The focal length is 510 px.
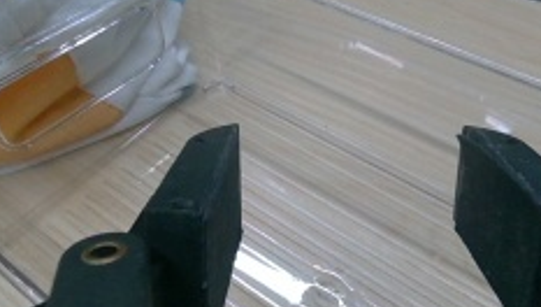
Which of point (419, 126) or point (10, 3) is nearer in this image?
point (10, 3)

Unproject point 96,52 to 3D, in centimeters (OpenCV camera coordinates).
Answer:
(-7.7, -4.5, 22.7)

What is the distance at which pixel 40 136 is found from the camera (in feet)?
0.782

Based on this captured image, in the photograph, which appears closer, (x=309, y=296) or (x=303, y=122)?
(x=309, y=296)

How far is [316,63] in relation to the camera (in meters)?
0.307

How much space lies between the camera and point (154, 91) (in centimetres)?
26.8

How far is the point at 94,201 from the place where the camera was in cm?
24.0

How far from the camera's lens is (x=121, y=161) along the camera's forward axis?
0.256 m

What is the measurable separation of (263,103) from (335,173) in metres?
0.063

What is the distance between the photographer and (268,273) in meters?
0.212

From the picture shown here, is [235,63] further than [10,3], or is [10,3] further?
[235,63]

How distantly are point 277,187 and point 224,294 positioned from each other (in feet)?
0.522

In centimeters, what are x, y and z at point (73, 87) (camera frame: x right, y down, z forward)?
(-8.9, -3.0, 23.3)

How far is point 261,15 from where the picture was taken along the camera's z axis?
34.6cm

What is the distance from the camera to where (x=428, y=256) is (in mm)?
214

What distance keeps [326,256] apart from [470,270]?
6.1cm

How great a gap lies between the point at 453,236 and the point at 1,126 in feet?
0.662
